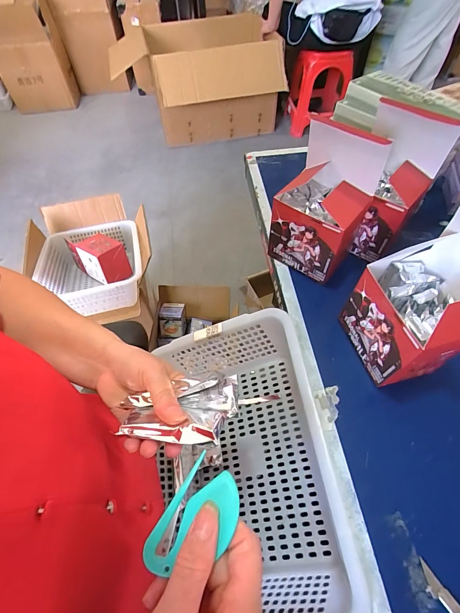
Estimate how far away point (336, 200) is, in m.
0.36
